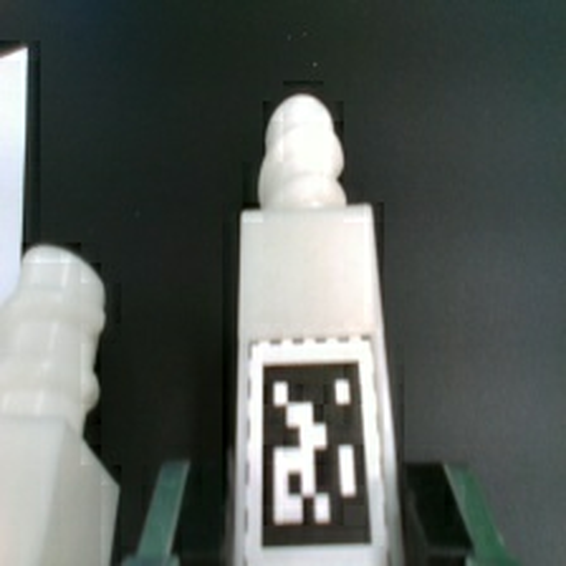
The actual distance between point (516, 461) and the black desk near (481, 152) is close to 0.06 m.
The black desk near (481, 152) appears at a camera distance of 0.13 m.
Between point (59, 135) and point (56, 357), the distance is 0.07 m.
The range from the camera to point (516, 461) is 0.10 m.
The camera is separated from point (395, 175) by 0.13 m.
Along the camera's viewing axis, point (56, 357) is 0.09 m out.
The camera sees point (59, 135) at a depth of 0.14 m.
